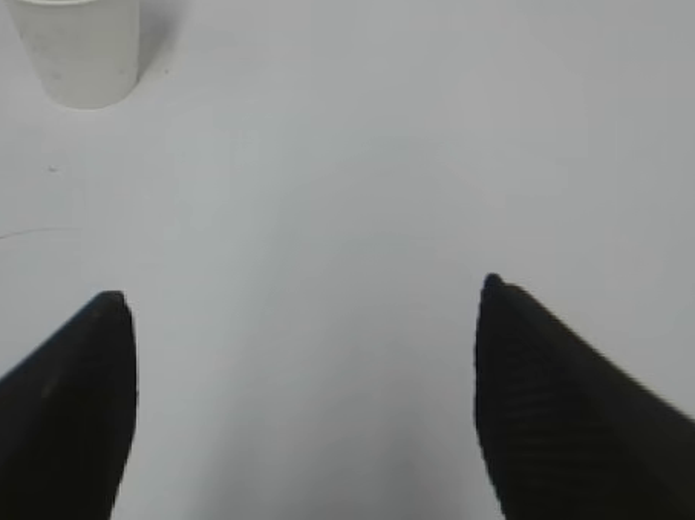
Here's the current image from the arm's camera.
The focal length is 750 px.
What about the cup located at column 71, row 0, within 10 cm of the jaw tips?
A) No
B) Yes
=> A
